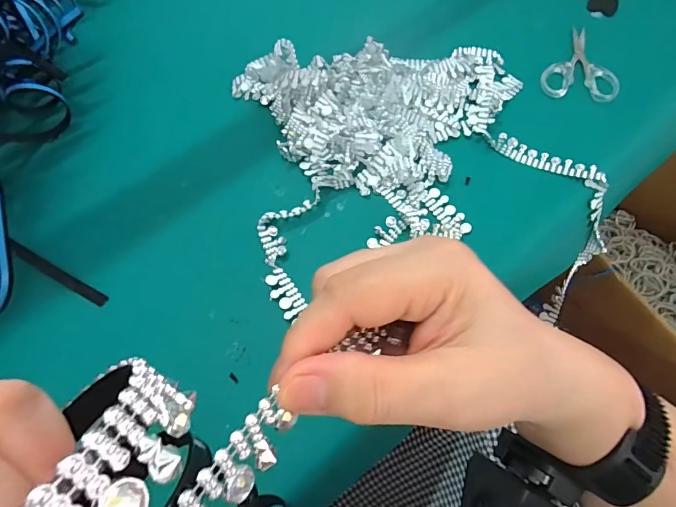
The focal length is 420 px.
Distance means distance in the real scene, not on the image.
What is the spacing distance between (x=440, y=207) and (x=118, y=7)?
50.5cm

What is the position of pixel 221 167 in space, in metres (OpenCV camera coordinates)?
(-0.115, -0.087, 0.450)

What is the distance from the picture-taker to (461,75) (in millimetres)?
441

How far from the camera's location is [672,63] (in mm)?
433

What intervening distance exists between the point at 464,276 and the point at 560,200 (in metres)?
0.307

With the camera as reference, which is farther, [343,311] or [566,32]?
[566,32]

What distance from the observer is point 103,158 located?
1.545 feet

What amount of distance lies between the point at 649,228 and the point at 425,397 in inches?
47.39

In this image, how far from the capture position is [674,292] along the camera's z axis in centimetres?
88.7

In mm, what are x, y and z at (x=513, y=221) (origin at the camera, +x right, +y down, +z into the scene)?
(170, -31, 385)

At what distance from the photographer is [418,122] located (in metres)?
0.421

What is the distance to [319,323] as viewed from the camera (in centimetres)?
13.9

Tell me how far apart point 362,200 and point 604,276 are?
0.577 metres

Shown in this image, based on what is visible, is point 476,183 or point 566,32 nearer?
point 476,183

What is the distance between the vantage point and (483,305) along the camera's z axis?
0.136 meters

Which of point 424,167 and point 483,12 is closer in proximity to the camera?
point 424,167

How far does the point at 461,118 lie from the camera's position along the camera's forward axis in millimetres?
425

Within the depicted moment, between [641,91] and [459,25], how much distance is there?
23.0 centimetres

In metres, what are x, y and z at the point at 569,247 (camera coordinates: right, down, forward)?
(0.235, -0.006, 0.398)

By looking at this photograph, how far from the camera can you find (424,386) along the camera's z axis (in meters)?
0.131

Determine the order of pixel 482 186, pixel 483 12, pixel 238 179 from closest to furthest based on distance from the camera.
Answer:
pixel 482 186 < pixel 238 179 < pixel 483 12

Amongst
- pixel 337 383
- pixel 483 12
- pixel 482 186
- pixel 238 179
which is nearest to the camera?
pixel 337 383

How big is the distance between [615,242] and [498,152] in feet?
2.644
